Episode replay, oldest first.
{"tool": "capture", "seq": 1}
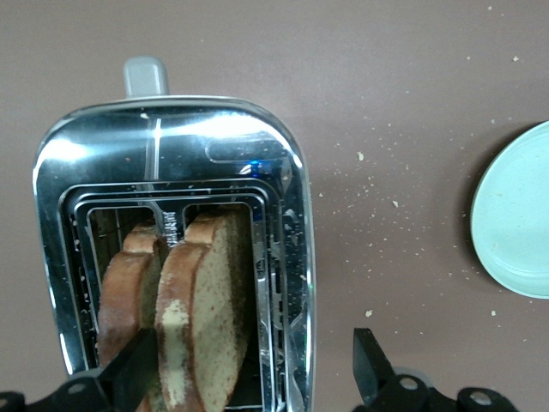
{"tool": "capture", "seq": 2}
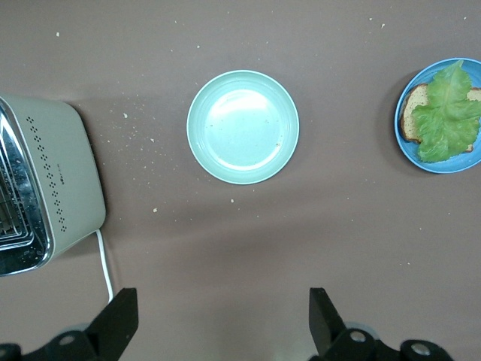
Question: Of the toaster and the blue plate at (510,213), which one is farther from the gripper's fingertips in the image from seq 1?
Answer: the blue plate

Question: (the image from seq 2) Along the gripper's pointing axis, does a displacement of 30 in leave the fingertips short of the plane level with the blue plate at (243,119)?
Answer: no

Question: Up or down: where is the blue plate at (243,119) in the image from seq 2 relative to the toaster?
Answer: up

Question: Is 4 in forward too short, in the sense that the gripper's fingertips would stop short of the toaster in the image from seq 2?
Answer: yes

